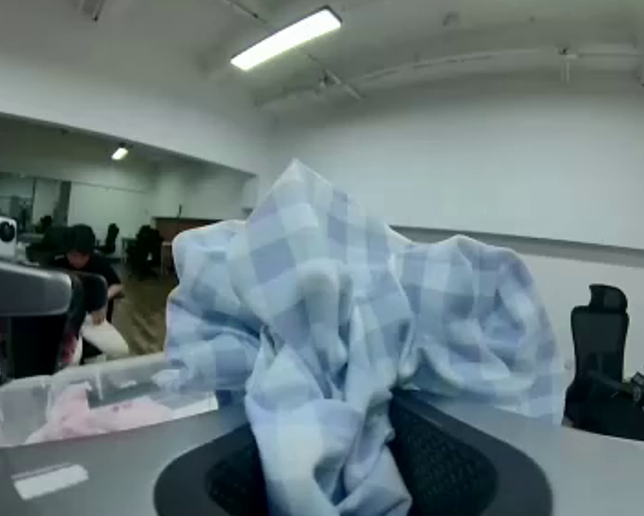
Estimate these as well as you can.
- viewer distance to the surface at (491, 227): 7 feet
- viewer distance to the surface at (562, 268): 6 feet
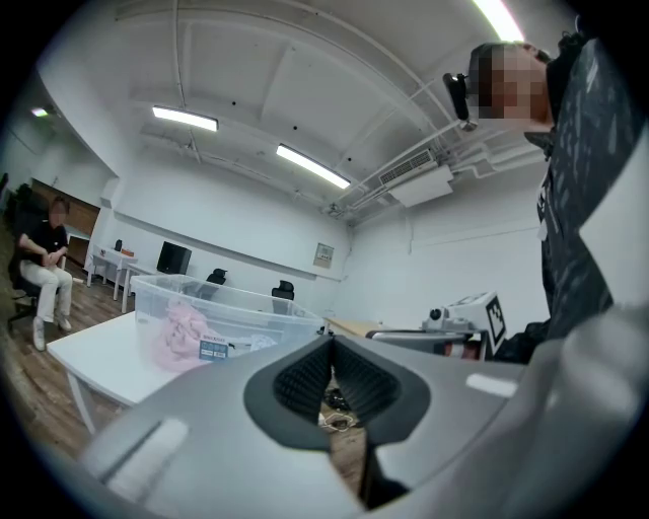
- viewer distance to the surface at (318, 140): 7 feet
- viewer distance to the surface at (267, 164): 9 feet
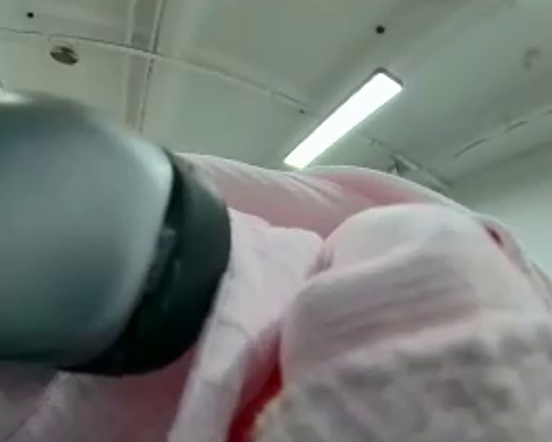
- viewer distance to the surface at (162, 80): 9 feet
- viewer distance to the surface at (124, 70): 9 feet
